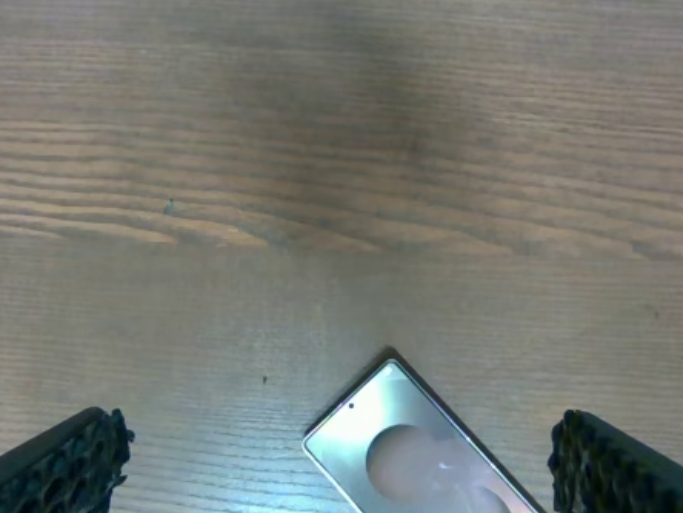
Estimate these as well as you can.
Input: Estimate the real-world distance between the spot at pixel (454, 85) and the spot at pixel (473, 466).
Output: 252 mm
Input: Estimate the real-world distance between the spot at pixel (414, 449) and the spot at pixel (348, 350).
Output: 73 mm
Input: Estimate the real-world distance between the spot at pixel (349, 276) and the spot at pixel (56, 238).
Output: 197 mm
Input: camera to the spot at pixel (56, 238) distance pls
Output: 330 mm
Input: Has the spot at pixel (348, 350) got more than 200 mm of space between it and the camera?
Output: yep
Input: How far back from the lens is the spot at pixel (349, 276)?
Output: 326 mm
